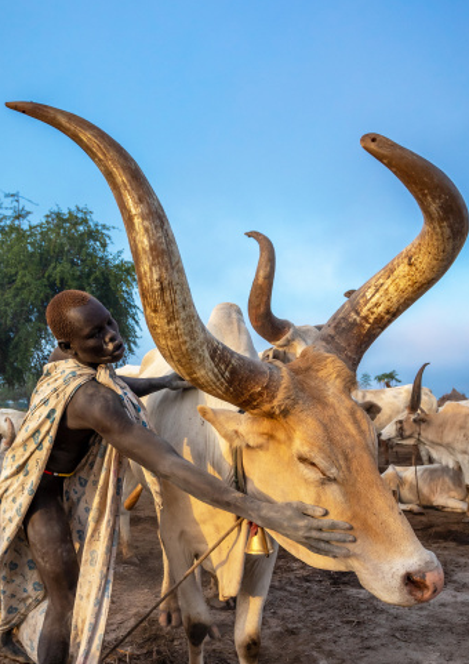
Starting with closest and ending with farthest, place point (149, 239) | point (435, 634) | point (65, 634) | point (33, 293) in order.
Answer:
point (149, 239) < point (65, 634) < point (435, 634) < point (33, 293)

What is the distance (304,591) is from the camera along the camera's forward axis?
4.82 m

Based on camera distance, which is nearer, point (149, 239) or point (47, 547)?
point (149, 239)

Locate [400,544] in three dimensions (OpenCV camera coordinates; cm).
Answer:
(58, 74, 186)

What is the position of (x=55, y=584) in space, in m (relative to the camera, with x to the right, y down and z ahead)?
(-0.82, 1.16, 2.40)

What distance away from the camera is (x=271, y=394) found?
6.93 ft

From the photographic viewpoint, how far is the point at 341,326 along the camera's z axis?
2.49 meters

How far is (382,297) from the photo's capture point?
7.99 ft

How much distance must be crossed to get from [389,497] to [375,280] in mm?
966

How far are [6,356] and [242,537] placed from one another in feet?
65.1

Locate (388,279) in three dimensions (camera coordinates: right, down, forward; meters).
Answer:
(0.67, -0.23, 2.42)

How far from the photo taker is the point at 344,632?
393 cm

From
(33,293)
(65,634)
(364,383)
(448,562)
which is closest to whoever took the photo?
(65,634)

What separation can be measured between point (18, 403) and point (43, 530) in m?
51.1

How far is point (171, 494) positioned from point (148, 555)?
12.2ft

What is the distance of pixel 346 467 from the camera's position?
1.99 metres

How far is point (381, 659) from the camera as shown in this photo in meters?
3.53

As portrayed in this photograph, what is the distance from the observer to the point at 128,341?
66.5 ft

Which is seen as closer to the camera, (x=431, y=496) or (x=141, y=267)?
(x=141, y=267)

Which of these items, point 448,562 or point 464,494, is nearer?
point 448,562

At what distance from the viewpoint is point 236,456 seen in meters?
2.42

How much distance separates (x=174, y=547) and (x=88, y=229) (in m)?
18.5

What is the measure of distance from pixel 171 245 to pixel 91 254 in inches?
716
